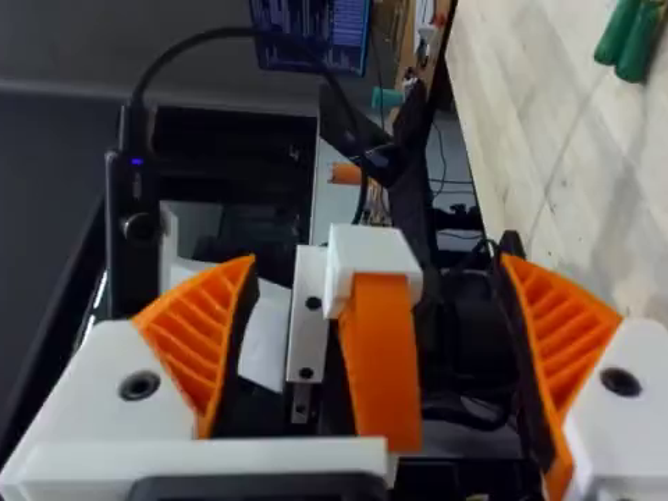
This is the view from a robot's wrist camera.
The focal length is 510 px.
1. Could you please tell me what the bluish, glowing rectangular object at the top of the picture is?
It appears to be a screen displaying lines of text.
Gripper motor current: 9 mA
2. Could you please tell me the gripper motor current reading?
It is 9 mA.
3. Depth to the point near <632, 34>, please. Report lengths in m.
0.27
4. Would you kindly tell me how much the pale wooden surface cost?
I'm sorry, but I can't tell its price from a photo.
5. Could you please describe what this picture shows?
It is a sideways view of a workspace with a pale wooden surface, a gripper in the foreground, and dark equipment, cables and a lit screen in the background.
